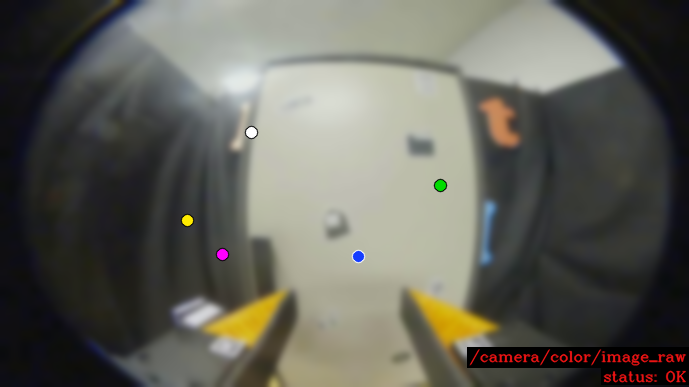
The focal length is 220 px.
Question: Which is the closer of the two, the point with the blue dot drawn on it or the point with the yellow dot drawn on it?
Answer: The point with the blue dot drawn on it.

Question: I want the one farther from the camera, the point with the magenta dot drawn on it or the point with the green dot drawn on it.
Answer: The point with the magenta dot drawn on it.

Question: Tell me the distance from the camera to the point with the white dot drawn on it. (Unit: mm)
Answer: Approximately 243 mm.

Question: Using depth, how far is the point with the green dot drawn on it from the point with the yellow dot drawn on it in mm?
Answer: Approximately 909 mm.

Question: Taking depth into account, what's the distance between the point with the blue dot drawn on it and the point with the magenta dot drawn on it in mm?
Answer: Approximately 798 mm.

